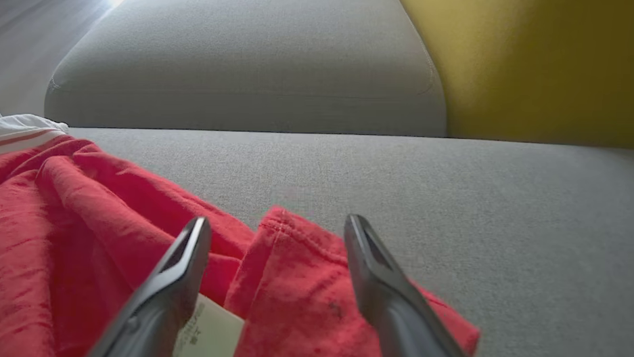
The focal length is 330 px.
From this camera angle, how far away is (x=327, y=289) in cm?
14.5

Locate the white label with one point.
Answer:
(203,345)

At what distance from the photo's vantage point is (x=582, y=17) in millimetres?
311

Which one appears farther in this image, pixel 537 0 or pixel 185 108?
pixel 185 108

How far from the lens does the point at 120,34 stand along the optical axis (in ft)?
1.530

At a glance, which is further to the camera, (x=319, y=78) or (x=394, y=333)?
(x=319, y=78)

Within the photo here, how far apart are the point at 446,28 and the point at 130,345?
0.534 m

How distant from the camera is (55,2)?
1421mm

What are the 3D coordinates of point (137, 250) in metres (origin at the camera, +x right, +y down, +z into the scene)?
(-0.087, 0.035, 0.155)

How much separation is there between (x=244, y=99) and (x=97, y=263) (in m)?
0.292

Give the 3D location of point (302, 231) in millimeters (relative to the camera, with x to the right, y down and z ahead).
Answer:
(-7, 25, 164)

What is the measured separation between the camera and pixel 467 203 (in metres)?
0.252

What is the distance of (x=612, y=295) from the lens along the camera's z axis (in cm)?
20.9

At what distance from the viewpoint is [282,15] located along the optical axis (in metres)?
0.527

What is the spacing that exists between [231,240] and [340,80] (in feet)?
1.017

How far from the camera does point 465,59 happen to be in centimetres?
43.4

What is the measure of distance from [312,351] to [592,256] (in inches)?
7.86
